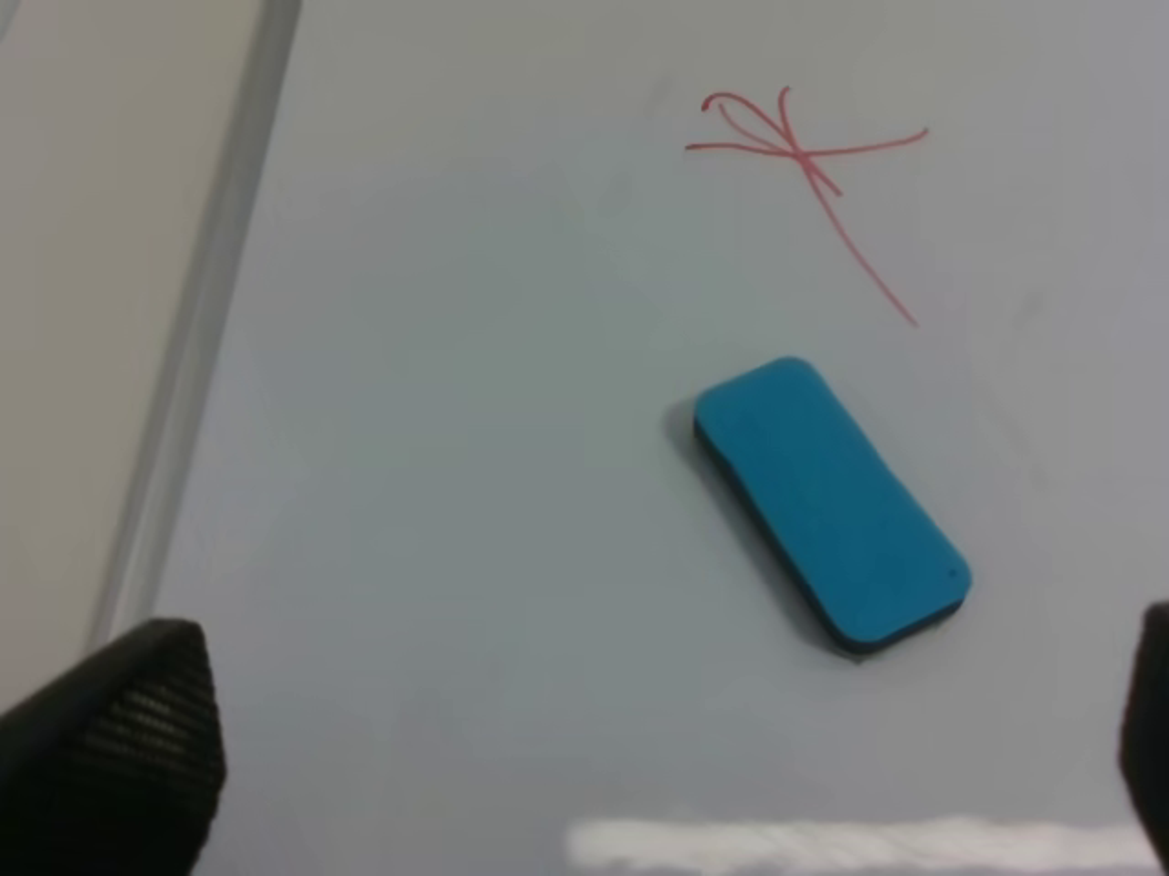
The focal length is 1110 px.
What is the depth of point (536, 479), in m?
0.398
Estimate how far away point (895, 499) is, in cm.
37.0
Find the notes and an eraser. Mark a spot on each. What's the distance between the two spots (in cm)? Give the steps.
Notes: at (804, 156), depth: about 45.1 cm
Eraser: at (833, 502), depth: about 37.0 cm
Gap across the image: about 13.5 cm
Depth gap = 45.1 - 37.0 = 8.1 cm
Straight-line distance = sqrt(gap across the image^2 + depth gap^2) = sqrt(13.5^2 + 8.1^2) = 15.7 cm
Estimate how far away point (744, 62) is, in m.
0.474
